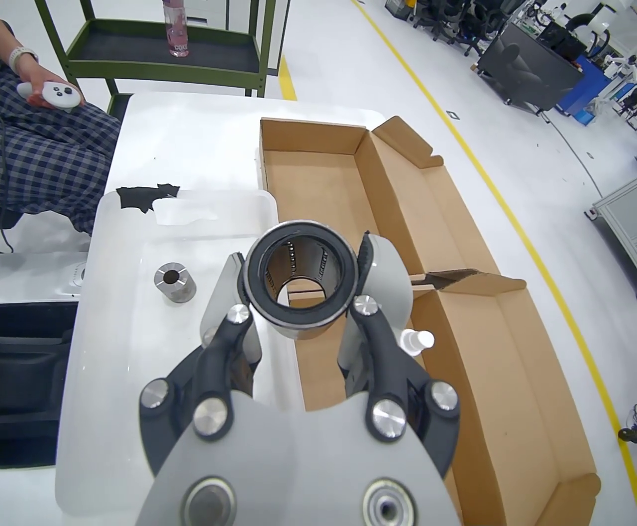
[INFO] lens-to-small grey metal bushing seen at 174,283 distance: 28.2 cm
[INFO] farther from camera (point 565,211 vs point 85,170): point 565,211
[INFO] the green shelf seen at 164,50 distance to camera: 86.8 cm
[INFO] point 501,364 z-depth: 34.6 cm
